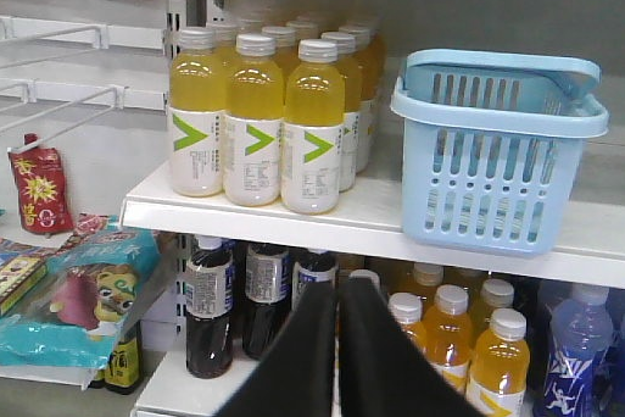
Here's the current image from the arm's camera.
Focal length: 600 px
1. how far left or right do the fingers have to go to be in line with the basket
Right: 153 mm.
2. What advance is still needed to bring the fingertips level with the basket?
~406 mm.
